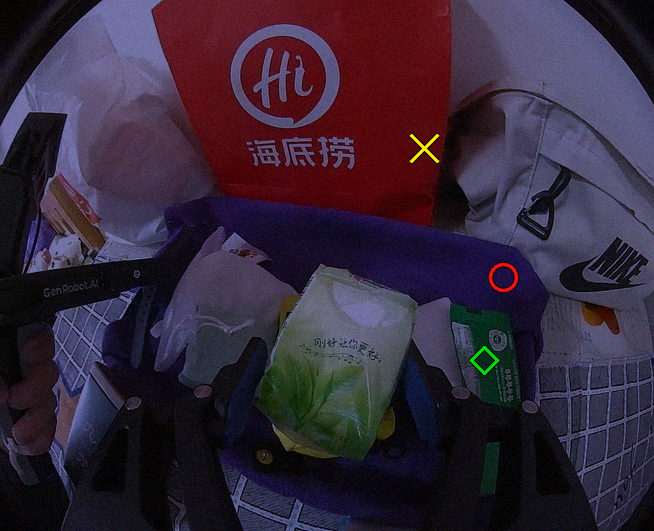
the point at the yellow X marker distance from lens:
0.152 metres
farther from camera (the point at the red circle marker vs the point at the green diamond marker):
the point at the red circle marker
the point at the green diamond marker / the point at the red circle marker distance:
0.077 metres
